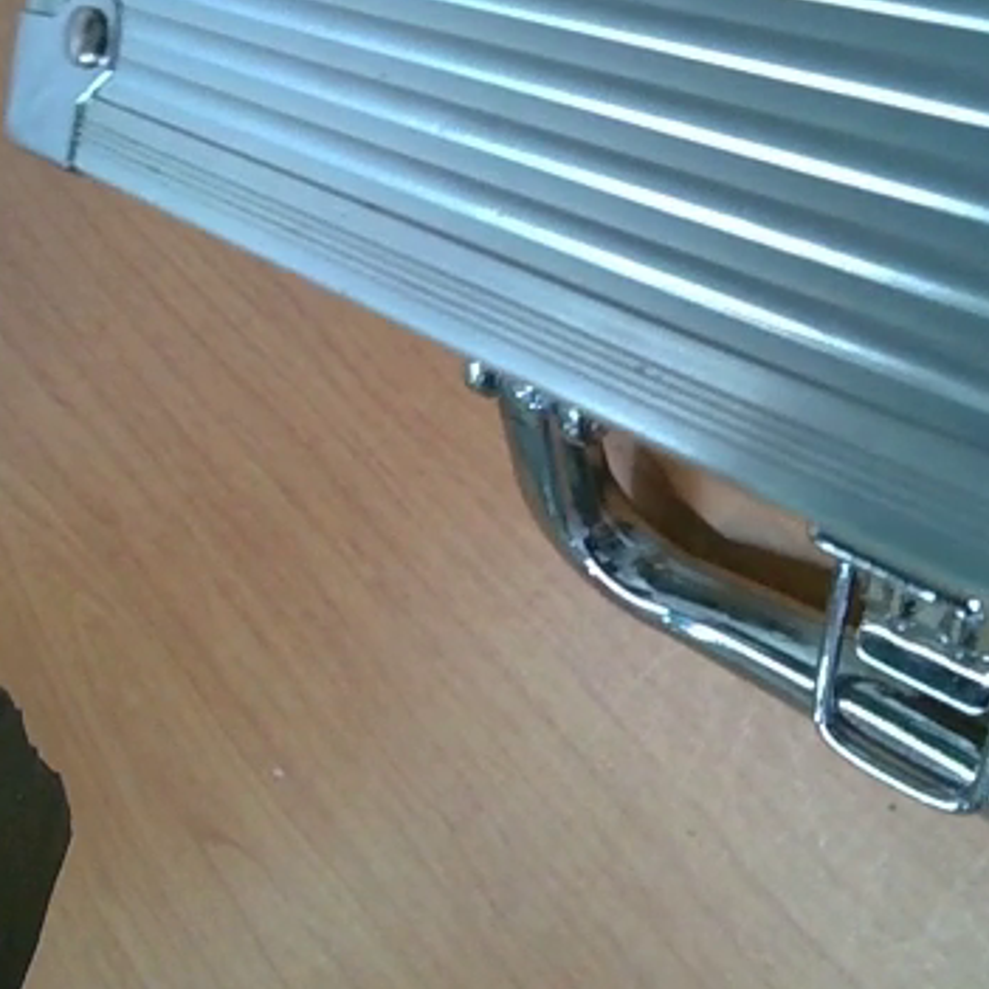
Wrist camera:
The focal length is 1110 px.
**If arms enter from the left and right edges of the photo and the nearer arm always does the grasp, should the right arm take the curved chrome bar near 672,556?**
yes

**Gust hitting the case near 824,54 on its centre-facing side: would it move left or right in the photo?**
right

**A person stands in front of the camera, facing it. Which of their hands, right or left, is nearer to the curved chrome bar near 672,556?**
left

